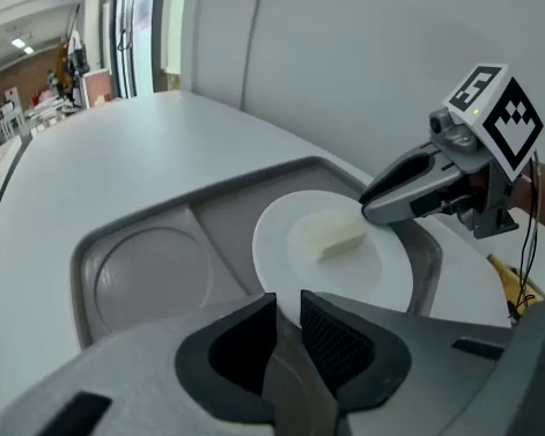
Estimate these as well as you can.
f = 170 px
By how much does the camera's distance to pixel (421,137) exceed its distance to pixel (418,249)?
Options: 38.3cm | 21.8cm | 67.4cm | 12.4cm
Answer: 12.4cm
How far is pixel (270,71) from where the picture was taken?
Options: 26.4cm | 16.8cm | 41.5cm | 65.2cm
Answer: 41.5cm
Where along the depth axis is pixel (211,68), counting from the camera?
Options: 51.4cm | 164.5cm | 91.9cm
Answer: 51.4cm
